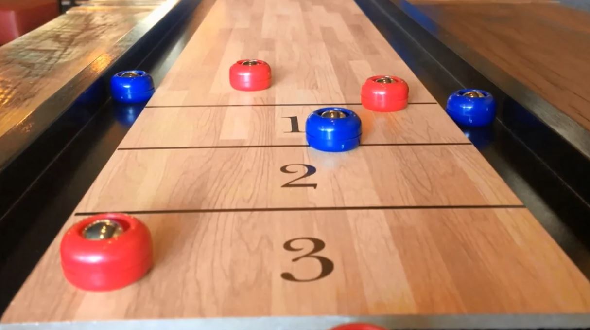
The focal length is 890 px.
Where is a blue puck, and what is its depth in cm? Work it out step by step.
Position in the image: (333, 129)
Edge pixels: (305, 128), (360, 131)
Span in the image = √((360 - 305)² + (131 - 128)²) = 55 px
True span ≈ 5.2 cm
Depth = focal length × true span / span in the image = 890 × 5.2 / 55 = 84.1 cm
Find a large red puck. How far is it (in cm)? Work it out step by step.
Position in the image: (105, 252)
Edge pixels: (62, 263), (150, 241)
Span in the image = √((150 - 62)² + (263 - 241)²) = 91 px
True span ≈ 6.5 cm
Depth = focal length × true span / span in the image = 890 × 6.5 / 91 = 63.6 cm
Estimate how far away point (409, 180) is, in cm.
77.6
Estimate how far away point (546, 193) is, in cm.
77.0
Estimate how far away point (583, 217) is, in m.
0.73
